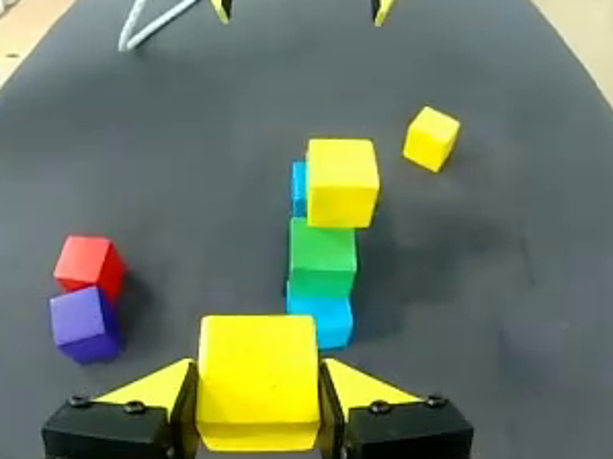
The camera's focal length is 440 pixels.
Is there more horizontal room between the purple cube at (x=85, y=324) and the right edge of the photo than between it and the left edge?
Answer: yes
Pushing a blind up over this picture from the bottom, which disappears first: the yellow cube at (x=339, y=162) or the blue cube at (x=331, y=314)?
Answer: the blue cube
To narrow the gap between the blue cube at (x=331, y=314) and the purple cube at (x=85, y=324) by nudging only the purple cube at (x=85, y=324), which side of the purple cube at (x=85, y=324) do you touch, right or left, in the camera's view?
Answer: left
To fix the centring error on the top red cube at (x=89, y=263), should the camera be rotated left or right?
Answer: left
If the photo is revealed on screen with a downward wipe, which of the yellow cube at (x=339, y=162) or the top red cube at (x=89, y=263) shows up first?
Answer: the yellow cube
